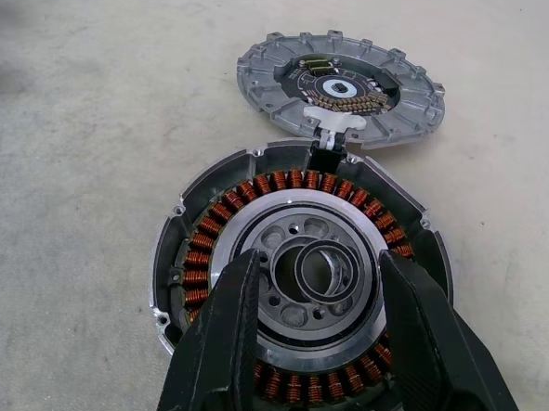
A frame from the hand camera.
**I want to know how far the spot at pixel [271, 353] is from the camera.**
95 mm

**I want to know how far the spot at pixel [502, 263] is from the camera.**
130 mm

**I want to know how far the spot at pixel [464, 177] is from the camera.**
150 mm

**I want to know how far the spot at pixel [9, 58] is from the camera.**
155 mm

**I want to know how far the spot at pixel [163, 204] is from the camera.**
128 mm

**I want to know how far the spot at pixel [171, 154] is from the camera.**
140 mm

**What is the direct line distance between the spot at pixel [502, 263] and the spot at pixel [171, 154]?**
128 mm

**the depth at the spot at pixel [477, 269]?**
128 mm

